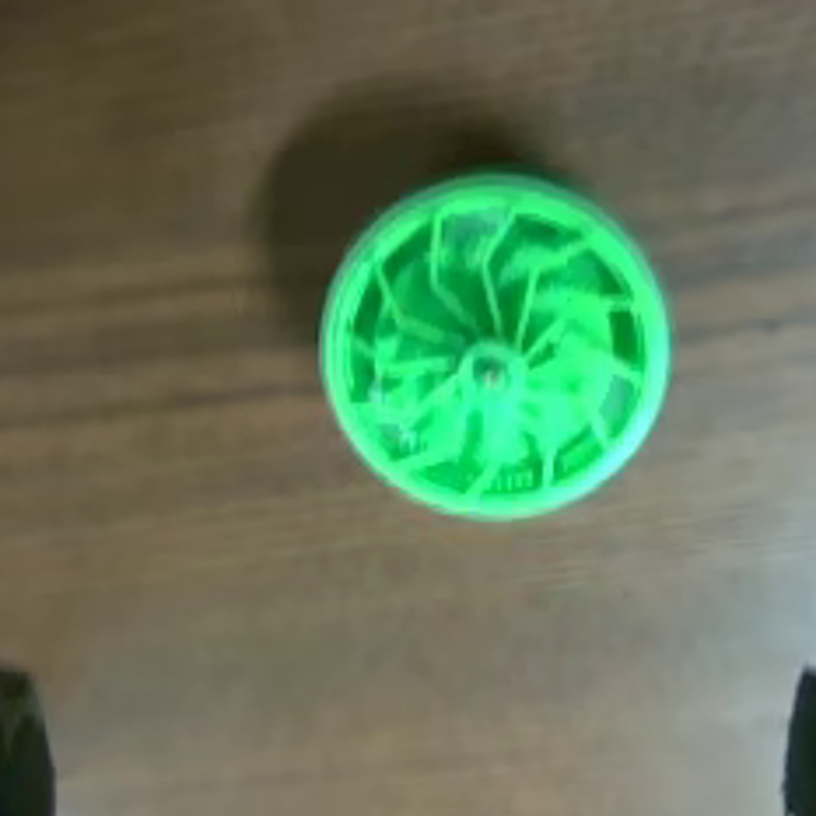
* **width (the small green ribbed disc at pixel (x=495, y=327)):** 51 mm
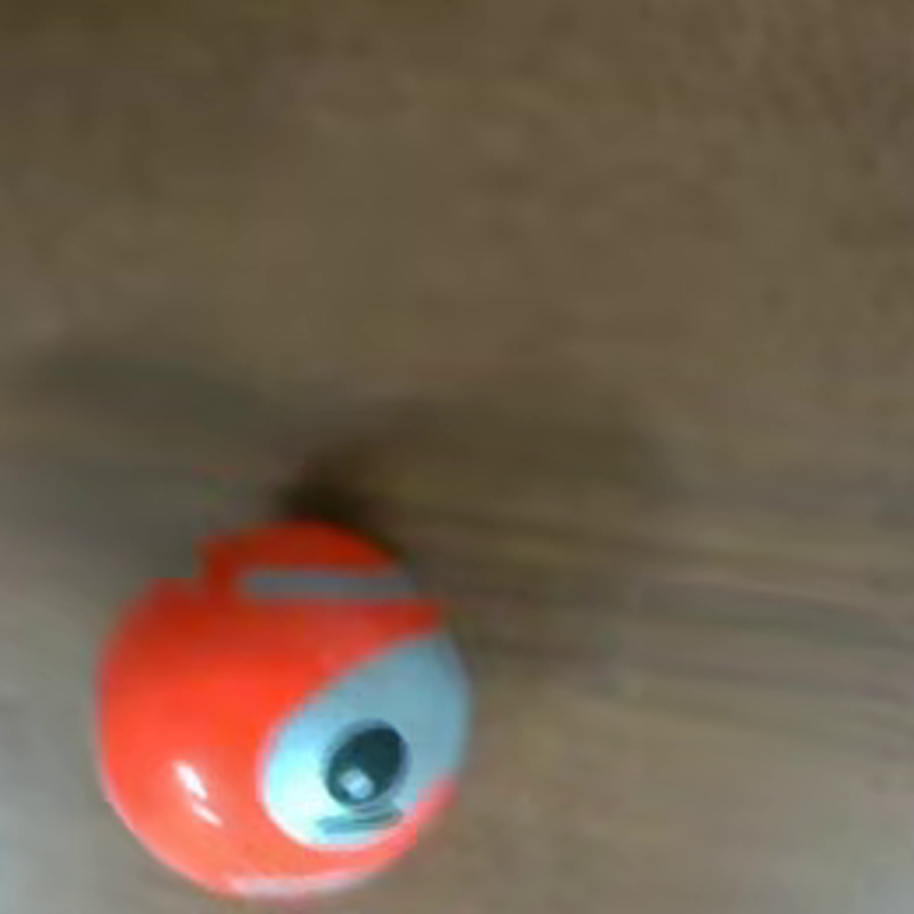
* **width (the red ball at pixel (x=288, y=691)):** 55 mm
